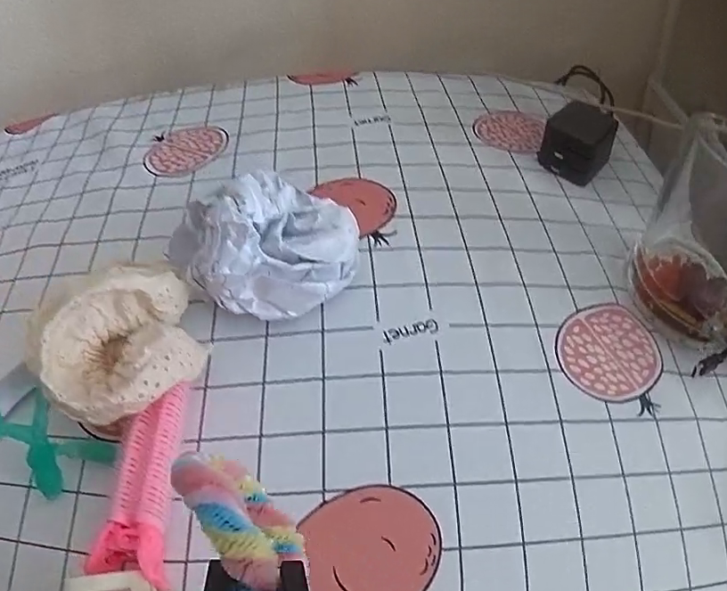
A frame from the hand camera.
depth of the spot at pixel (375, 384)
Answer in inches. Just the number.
10.4
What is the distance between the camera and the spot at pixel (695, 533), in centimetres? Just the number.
21.7
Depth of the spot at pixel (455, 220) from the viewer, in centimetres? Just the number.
34.9
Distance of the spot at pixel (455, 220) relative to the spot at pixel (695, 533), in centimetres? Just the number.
22.8
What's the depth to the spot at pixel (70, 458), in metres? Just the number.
0.231
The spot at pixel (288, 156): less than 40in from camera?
Yes
